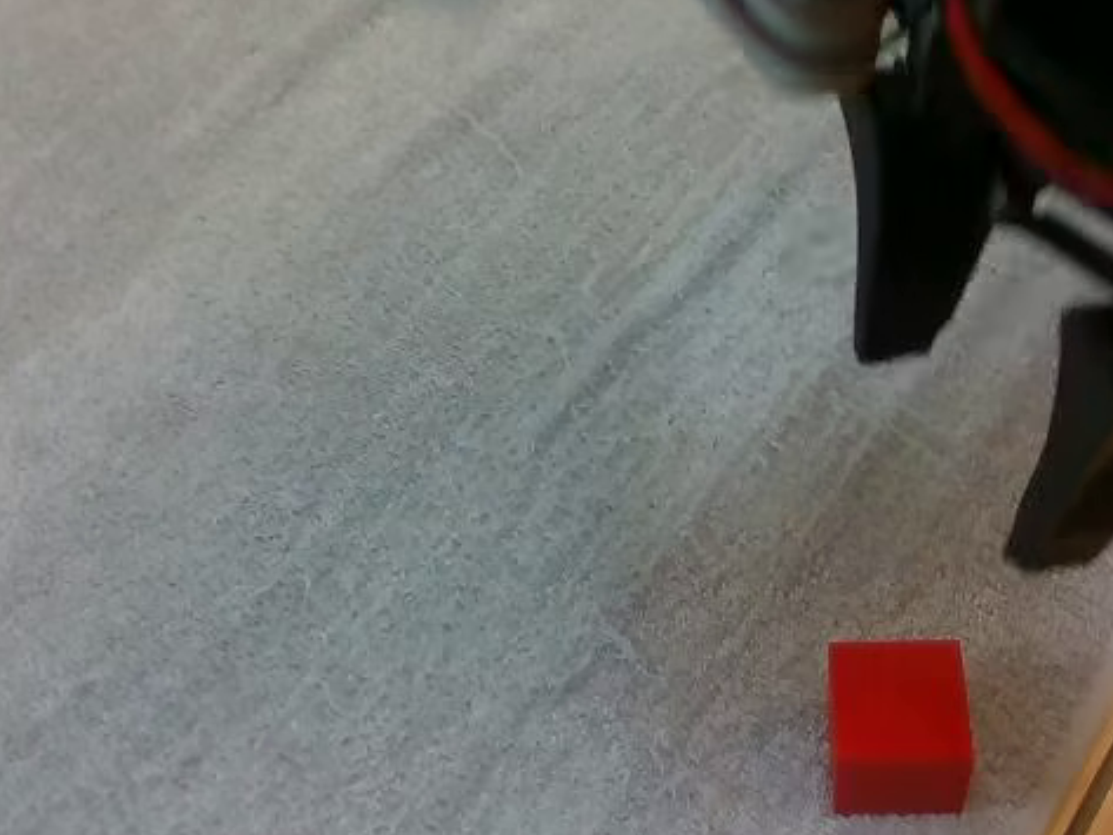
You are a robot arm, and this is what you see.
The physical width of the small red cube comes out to 39 millimeters.
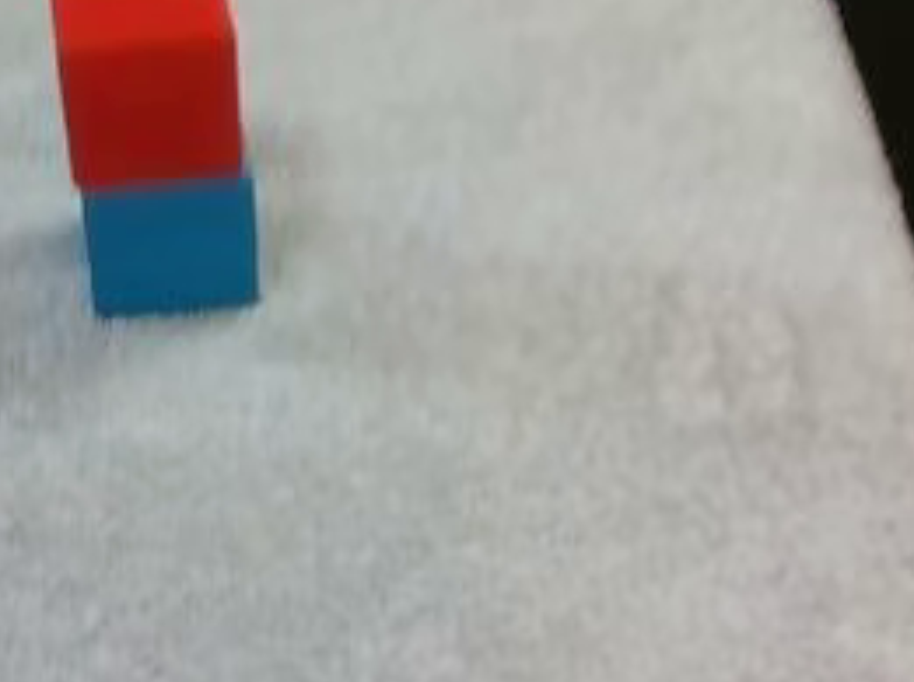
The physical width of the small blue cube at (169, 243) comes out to 38 millimeters.
